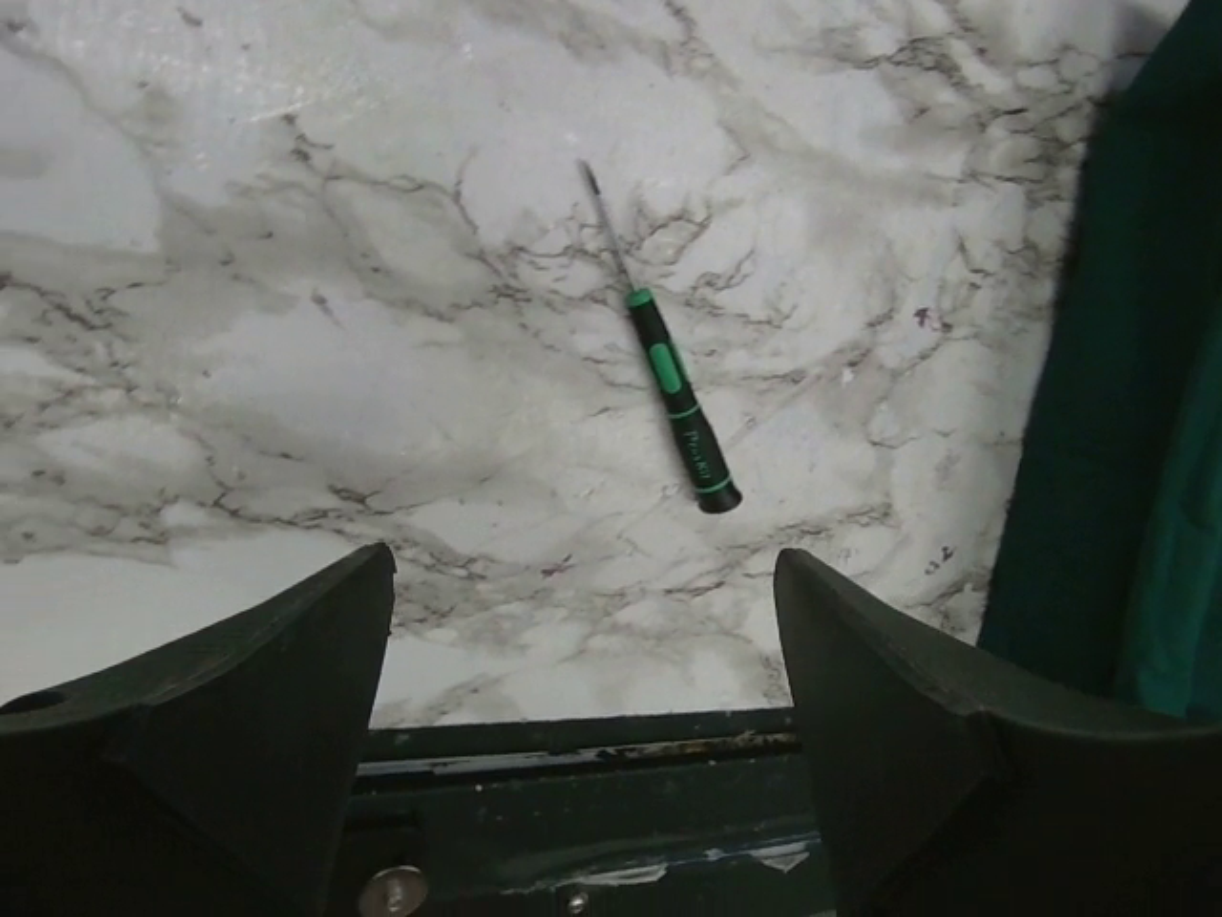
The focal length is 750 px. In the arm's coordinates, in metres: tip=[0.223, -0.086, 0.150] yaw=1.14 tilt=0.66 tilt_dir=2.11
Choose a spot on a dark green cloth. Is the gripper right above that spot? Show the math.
Dark green cloth: at (1104, 583)
Where the gripper would land: (444, 401)
Offset right in the picture: about 0.311 m
Offset up in the picture: about -0.114 m
Picture right, in the arm's axes = (cos(yaw), sin(yaw)) = (cos(1.14), sin(1.14)) = (0.418, 0.909)
Picture up, in the arm's axes = (-sin(yaw), cos(yaw)) = (-0.909, 0.418)
Move = offset right * picture right + offset up * picture up = 0.311 * (0.418, 0.909) + (-0.114) * (-0.909, 0.418) = (0.234, 0.235) m
Goal = tip + move = (0.223, -0.086) + (0.234, 0.235) = (0.457, 0.149) m
Distance to move = sqrt(0.234^2 + 0.235^2) = 0.332 m
Lined up (within 0.02 m)? 0.332 >= 0.02, so no
